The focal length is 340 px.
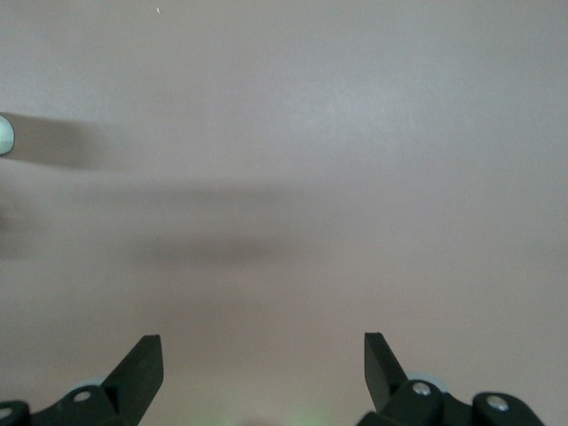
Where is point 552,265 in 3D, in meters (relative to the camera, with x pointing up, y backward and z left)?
(-0.088, -0.580, -0.455)

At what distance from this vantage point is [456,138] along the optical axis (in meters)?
0.54

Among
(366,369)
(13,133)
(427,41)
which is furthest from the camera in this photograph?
(13,133)

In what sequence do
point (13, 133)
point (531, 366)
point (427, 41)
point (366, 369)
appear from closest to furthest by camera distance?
point (366, 369) → point (427, 41) → point (13, 133) → point (531, 366)

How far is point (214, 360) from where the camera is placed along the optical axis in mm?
640

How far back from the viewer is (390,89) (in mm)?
533

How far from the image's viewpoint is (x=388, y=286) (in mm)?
599

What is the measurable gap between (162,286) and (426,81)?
55.8 cm

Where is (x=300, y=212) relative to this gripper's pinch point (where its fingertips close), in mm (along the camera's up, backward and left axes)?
(63, -414, -35)

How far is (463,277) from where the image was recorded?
59.1 cm

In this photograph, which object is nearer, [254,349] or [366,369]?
[366,369]

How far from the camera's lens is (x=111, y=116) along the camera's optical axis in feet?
1.83

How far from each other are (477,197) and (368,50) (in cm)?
29.6

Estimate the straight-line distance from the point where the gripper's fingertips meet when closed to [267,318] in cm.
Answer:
47.3

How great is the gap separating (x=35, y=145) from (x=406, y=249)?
65.0 cm

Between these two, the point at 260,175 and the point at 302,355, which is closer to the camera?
the point at 260,175

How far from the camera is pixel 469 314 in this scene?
60.4 cm

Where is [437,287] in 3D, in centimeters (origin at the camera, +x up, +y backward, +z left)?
(-12.8, -59.6, -26.5)

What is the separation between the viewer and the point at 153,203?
58.4 cm

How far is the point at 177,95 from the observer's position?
21.52 inches

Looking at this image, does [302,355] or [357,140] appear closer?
[357,140]

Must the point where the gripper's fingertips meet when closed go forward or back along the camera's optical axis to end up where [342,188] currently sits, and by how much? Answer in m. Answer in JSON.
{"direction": "forward", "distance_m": 0.403}

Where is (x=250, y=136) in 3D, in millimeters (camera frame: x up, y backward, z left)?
(126, -556, 57)

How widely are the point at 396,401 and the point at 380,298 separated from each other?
1.734 feet

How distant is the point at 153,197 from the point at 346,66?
37.9 cm

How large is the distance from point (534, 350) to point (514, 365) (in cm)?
4.5

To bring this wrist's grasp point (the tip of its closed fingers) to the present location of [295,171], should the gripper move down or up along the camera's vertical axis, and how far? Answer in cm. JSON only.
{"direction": "up", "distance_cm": 13.0}
